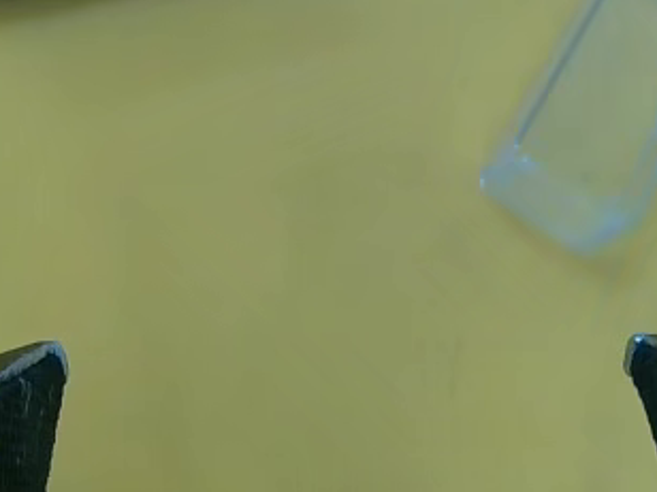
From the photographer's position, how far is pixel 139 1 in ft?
0.730

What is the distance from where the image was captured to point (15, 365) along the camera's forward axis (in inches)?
3.46

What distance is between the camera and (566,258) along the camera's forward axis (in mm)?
221

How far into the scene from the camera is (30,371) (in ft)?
0.296

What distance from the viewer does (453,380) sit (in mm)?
195

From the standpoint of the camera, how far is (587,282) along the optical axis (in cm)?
21.9
